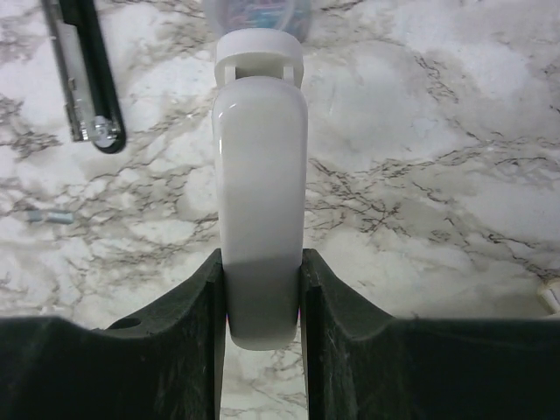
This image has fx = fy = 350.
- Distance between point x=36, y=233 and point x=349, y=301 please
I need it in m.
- 0.428 m
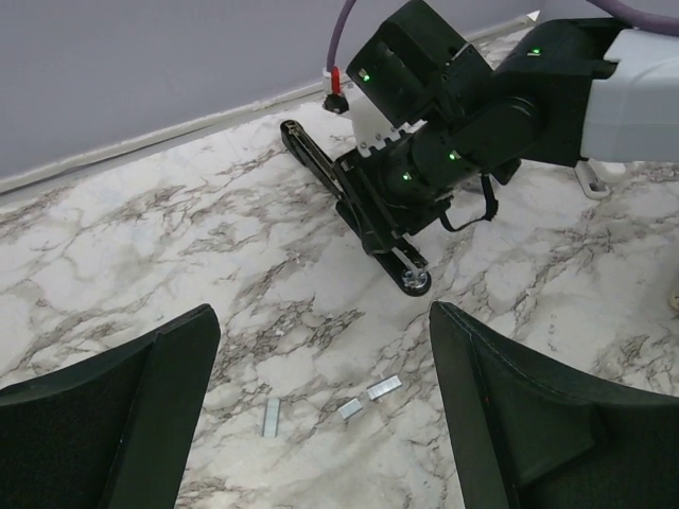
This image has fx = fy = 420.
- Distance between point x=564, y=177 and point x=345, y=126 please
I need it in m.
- 0.306 m
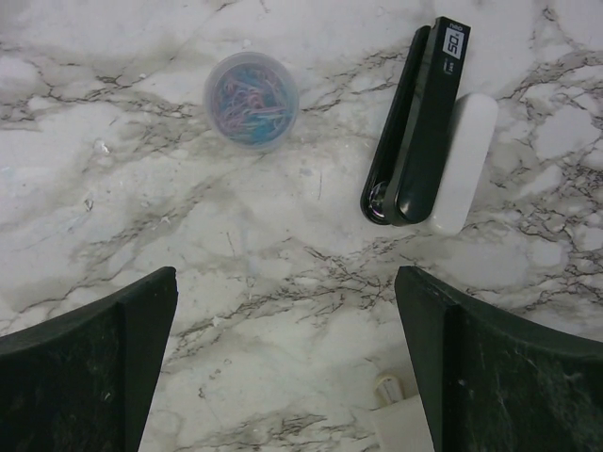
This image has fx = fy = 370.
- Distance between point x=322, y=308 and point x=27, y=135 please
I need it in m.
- 0.259 m
